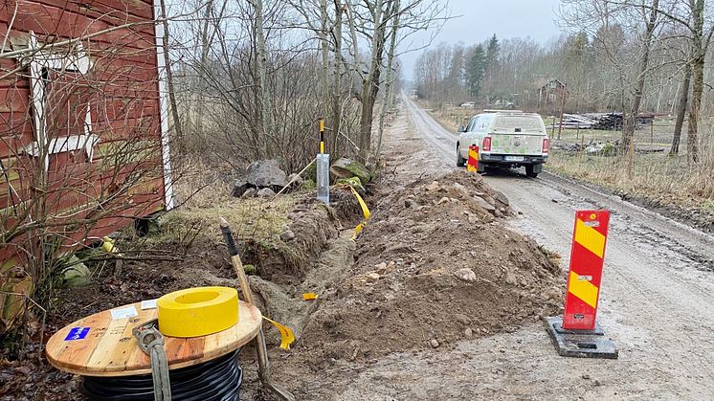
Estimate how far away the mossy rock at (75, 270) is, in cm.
478.5
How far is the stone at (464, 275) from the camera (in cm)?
475.8
